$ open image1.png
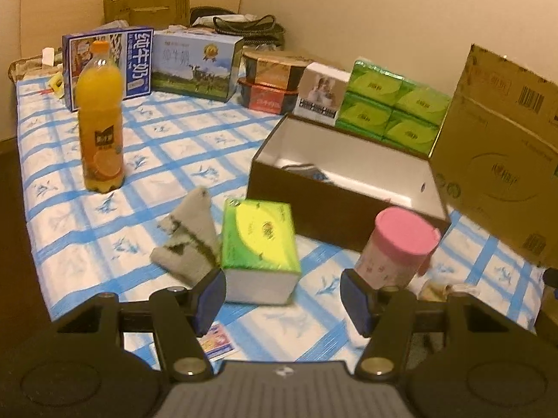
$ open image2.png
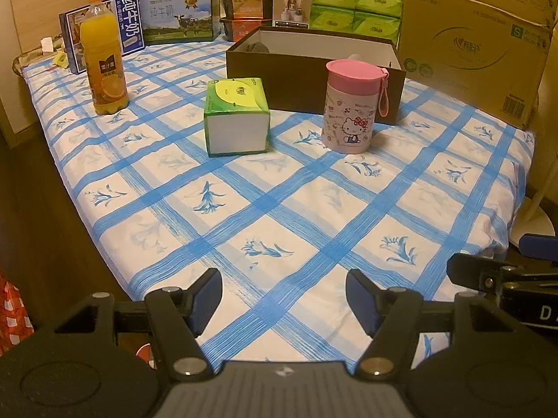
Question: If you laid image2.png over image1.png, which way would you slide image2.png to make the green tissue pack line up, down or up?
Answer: down

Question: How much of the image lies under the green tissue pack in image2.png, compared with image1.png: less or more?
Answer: more

